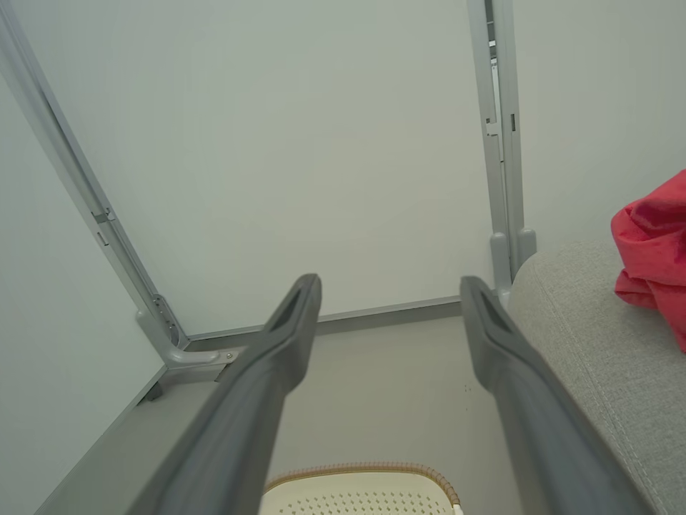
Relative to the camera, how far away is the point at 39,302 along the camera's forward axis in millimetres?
724

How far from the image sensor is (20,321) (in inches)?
26.94

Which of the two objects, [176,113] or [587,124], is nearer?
[587,124]

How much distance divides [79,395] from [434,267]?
0.83 metres

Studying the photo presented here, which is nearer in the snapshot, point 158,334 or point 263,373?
point 263,373

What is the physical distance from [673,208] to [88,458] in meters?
1.04

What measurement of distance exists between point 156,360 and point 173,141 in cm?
56.5

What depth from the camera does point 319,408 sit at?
798 mm

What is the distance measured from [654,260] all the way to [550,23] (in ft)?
1.98

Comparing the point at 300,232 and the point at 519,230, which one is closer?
the point at 519,230

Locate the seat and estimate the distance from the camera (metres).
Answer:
(672,415), 0.220 metres

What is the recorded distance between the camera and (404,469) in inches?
17.50

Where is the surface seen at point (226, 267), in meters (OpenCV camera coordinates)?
(-0.313, 0.027, 0.979)

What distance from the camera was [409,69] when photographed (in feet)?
2.30

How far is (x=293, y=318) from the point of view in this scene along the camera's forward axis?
0.09 metres

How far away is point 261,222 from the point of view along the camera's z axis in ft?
2.96

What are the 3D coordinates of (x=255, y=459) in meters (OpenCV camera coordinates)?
(-0.016, 0.037, 0.065)

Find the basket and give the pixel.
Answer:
(360, 489)

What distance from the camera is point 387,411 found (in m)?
0.72
